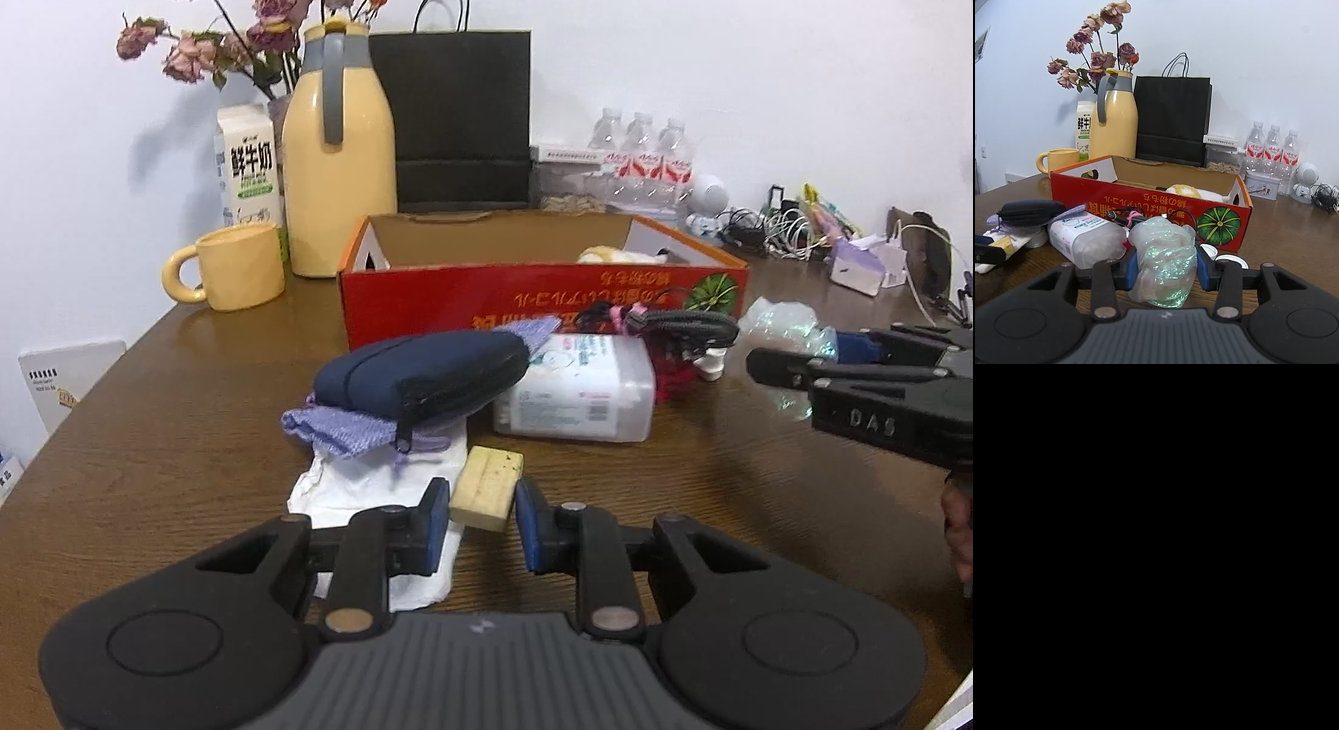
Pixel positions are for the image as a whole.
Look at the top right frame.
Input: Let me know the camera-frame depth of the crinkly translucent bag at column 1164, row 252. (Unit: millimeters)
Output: 124 mm.
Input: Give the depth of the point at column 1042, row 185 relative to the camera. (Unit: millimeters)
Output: 476 mm.
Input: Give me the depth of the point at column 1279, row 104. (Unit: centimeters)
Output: 59.4 cm.
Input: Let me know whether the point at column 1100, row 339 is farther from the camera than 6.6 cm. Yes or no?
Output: No.
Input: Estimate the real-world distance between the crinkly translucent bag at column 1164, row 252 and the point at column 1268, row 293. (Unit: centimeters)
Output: 7.3 cm.
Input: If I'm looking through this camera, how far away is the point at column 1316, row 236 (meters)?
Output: 0.329 m.
